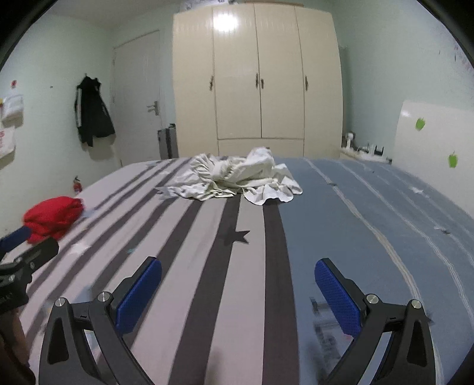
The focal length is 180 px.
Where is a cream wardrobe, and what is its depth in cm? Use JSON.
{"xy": [258, 83], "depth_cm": 132.8}
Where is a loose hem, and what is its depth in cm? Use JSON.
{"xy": [265, 196], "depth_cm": 50.3}
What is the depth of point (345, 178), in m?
0.64
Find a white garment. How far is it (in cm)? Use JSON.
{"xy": [237, 178], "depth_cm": 54.4}
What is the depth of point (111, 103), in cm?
192.3
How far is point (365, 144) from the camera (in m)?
1.40
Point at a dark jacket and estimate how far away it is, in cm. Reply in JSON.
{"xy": [93, 112], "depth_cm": 156.3}
